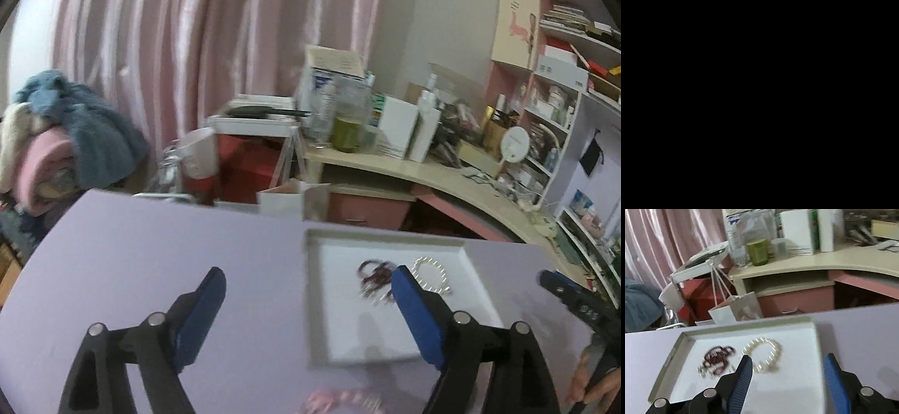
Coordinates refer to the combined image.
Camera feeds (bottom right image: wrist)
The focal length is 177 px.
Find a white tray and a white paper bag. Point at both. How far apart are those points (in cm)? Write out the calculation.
White tray: at (783, 399), depth: about 22.8 cm
White paper bag: at (734, 309), depth: about 63.3 cm
Difference in the image plane: about 23.5 cm
Depth difference = 63.3 - 22.8 = 40.5 cm
Total distance = sqrt(difference in the image plane^2 + depth difference^2) = sqrt(23.5^2 + 40.5^2) = 46.8 cm
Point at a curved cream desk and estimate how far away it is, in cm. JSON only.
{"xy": [846, 262], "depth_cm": 58.5}
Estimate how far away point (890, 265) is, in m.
0.52
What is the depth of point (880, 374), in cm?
22.6
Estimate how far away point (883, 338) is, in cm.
27.8
